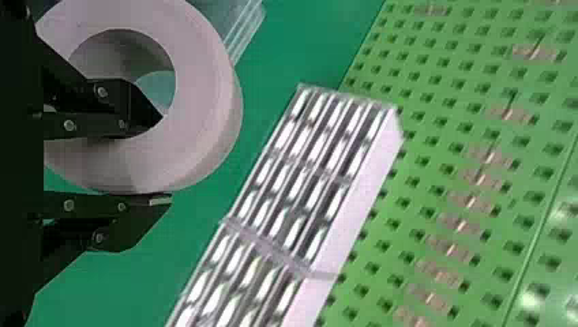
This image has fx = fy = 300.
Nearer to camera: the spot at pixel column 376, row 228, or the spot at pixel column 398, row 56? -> spot at pixel column 376, row 228
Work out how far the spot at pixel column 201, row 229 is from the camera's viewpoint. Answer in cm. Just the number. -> 56.5
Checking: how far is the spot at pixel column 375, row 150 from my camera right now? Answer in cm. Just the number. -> 53.4
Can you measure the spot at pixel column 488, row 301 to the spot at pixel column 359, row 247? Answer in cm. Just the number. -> 23.6
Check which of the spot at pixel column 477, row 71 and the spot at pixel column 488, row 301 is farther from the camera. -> spot at pixel column 477, row 71
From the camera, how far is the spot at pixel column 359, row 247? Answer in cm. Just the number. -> 61.8
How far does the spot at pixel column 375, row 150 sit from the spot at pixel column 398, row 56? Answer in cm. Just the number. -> 34.9
